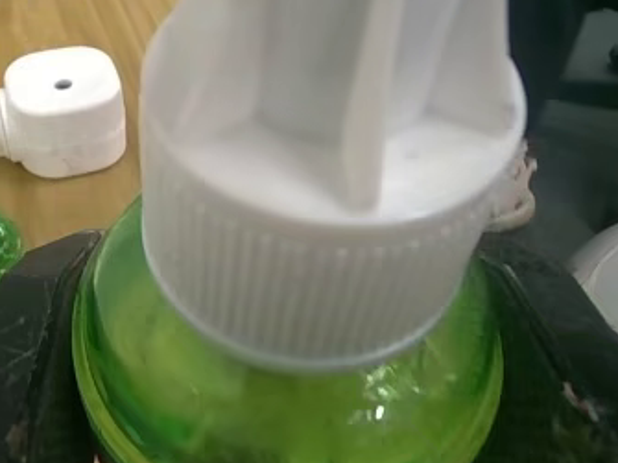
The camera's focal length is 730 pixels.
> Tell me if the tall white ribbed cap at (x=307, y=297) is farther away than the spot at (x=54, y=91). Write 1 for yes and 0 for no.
0
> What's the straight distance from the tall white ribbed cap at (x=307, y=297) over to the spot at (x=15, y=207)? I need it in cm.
~30 centimetres
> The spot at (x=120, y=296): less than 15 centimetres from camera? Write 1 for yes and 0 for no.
1
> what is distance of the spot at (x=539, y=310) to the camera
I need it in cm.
7 centimetres from the camera.
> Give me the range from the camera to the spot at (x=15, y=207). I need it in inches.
Estimated at 13 inches.
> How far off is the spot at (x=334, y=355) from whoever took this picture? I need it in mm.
It's 59 millimetres away.
